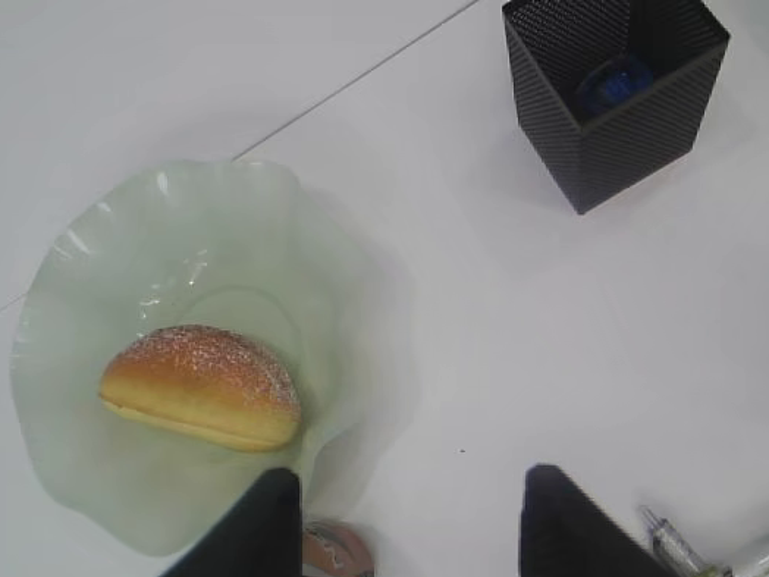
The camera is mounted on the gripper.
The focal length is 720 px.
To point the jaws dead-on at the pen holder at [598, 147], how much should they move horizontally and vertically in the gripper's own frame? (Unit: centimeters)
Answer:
Go 9.0 centimeters to the right and 3.0 centimeters up.
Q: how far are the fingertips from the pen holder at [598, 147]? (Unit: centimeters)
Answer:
Around 26.1 centimeters, I'd say.
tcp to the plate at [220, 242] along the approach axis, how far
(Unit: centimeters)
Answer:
33.2 centimeters or so.
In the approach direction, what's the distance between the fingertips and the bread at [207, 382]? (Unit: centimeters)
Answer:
About 24.0 centimeters, forward only.
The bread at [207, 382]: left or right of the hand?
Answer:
Left, as far as I can tell.
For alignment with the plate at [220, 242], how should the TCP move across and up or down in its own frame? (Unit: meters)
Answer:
In the gripper frame, pointing the fingers straight at the plate at [220, 242] calls for a shift of 0.112 meters to the left and 0.038 meters down.
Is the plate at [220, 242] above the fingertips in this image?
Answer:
Yes.
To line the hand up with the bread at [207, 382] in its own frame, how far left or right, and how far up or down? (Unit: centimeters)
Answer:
The sideways and vertical offset from the gripper's axis to the bread at [207, 382] is 10.2 centimeters to the left and 8.9 centimeters down.
